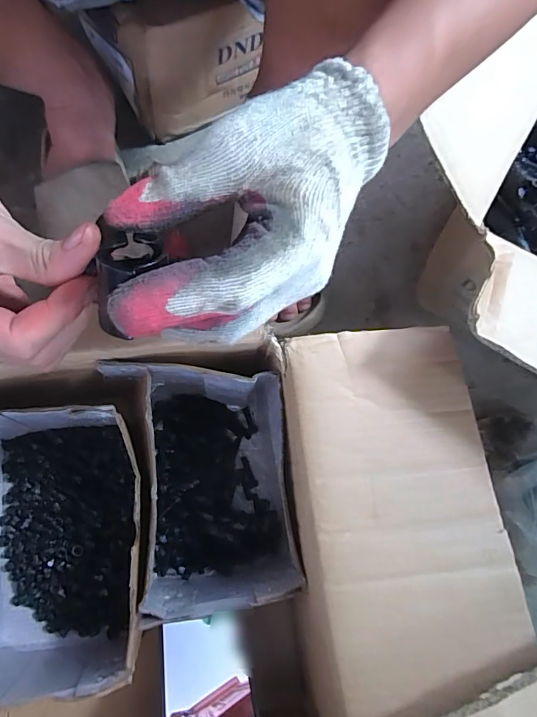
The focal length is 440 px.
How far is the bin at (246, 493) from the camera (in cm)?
38.7
